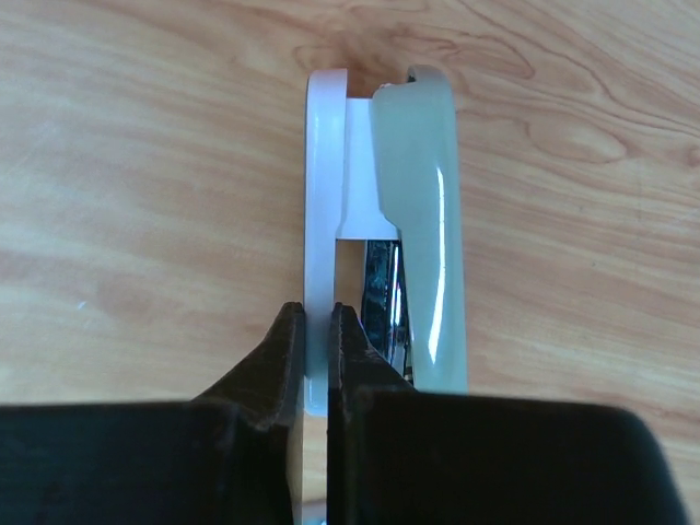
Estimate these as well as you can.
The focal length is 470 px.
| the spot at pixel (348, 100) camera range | 11.8 centimetres |
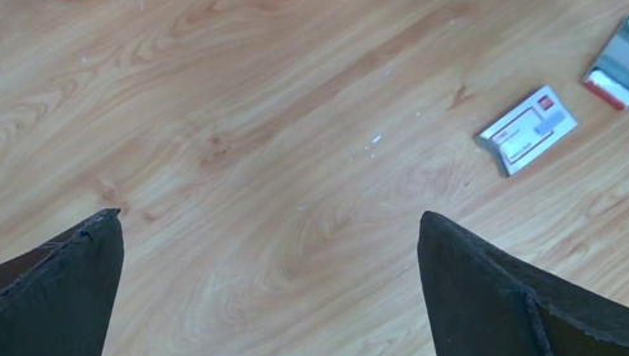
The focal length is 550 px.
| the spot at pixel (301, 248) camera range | 41.8 centimetres |
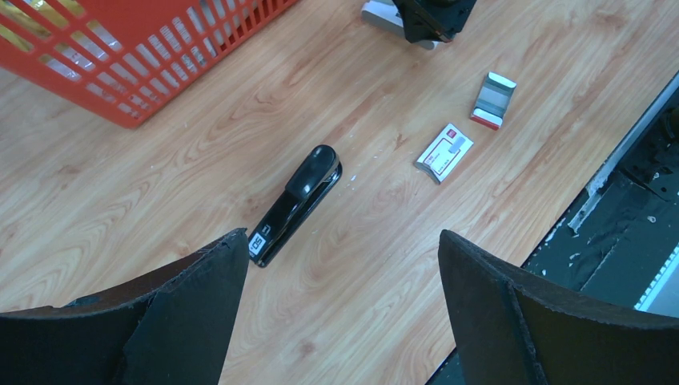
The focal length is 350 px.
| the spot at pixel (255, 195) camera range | 41.1 centimetres |
